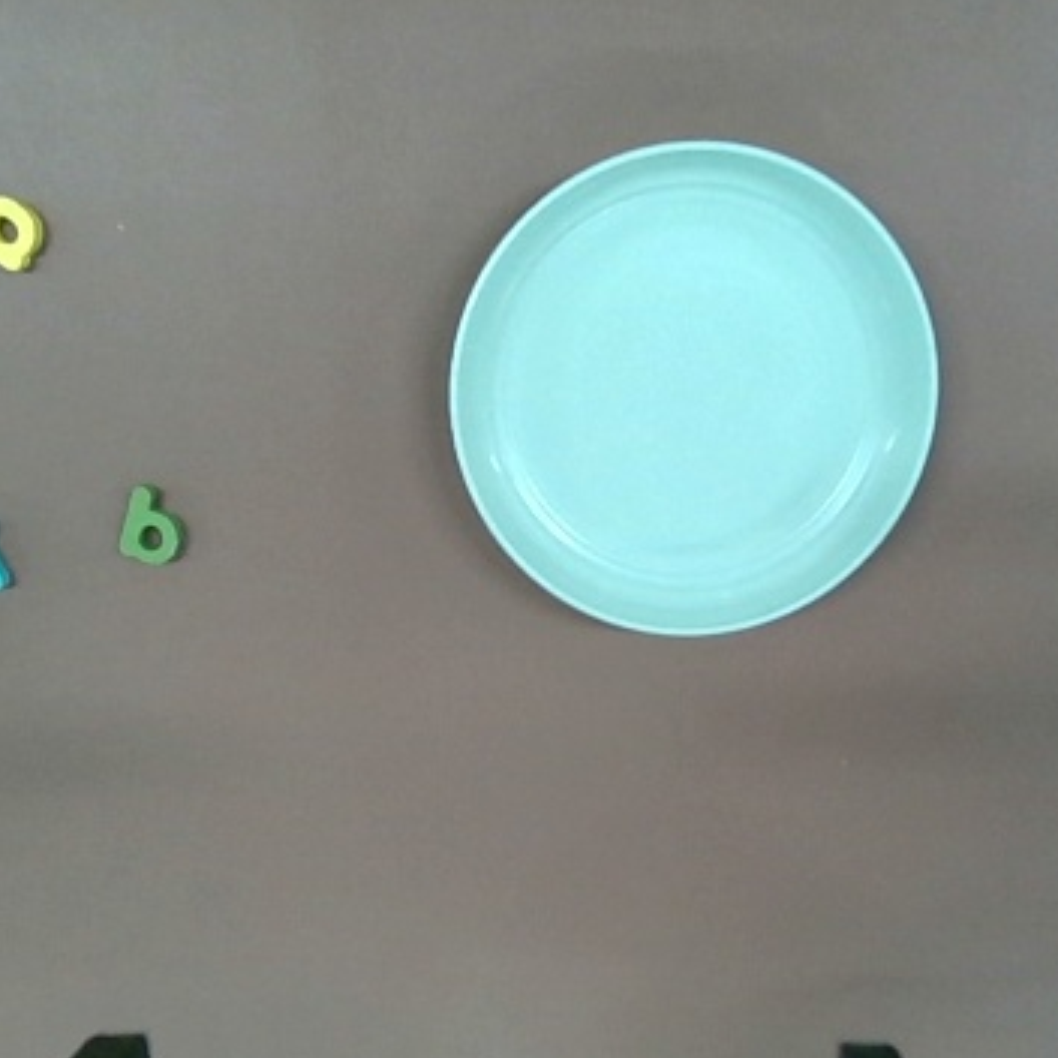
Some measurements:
**Question:** Pulling the dark green looped letter toward the side edge of the photo it's closest to: left or right?
a: left b: right
**Answer:** a

**Question:** I want a half-size crop that excludes the dark green looped letter. Which half do I discard, left or right?
a: left b: right
**Answer:** a

